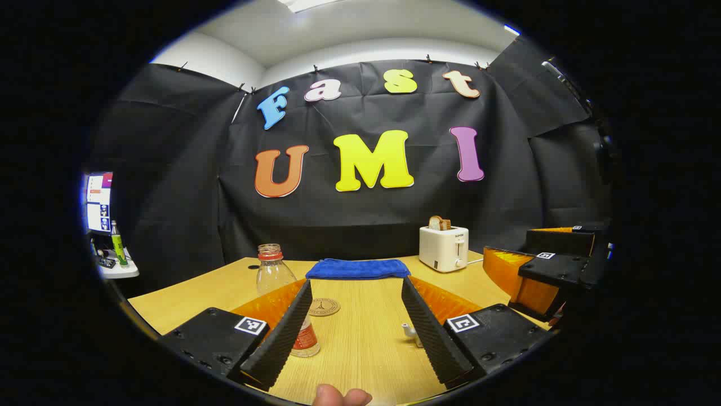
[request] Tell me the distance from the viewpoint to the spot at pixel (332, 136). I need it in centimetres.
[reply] 75.9
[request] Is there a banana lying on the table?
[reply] No, there isn't.
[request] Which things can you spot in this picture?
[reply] There's a toaster with bread in it, a plastic bottle, a folded blue cloth, a round coaster, gripper jaws, and colourful letters on a black cloth.
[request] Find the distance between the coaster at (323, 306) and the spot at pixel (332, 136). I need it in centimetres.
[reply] 74.8
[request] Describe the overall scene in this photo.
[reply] A fisheye view looks across a light wooden table that holds a few household items, with black gripper jaws with orange parts in the foreground. Behind the table, a black cloth backdrop is decorated with big colourful letters. A bright screen and a small white surface with a green bottle are visible at the far left.
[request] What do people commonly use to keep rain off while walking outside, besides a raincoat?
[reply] An umbrella
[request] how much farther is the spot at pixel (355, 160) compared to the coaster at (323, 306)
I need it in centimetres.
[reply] 39.3
